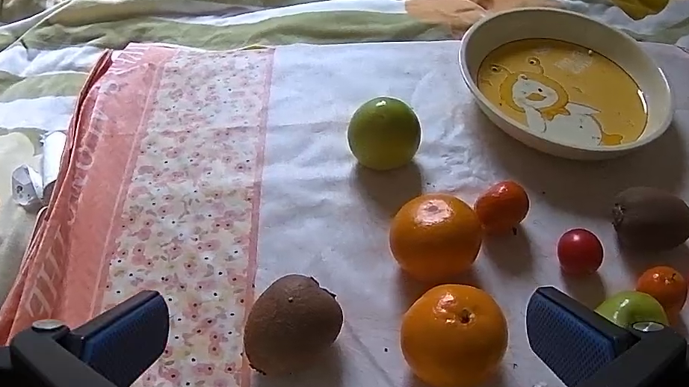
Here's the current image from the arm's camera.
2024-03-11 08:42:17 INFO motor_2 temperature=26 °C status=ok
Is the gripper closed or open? The gripper is open, with its two jaws apart.
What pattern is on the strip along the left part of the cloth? Small pink flowers
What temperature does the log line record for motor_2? 26 °C
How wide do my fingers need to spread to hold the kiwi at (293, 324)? Approximately 2.5 inches
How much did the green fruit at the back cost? The photo can't tell.
